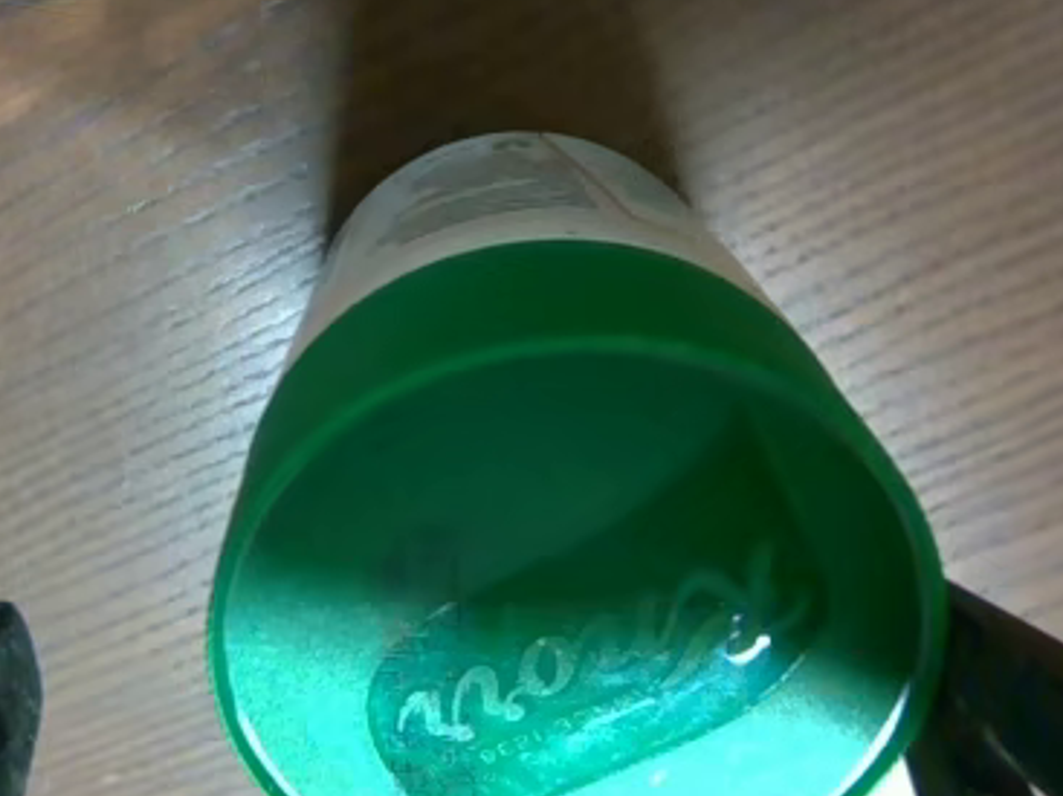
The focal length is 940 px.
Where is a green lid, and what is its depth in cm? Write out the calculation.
Location: (577, 609)
Opposite edges: (224, 548), (934, 548)
Size in pixels = 934 - 224 = 710 px
True size ~ 5.9 cm
Depth = focal length * true size / size in pixels = 940 * 5.9 / 710 = 7.8 cm
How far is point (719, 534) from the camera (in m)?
0.08
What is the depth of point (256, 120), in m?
0.15
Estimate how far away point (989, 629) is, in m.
0.08
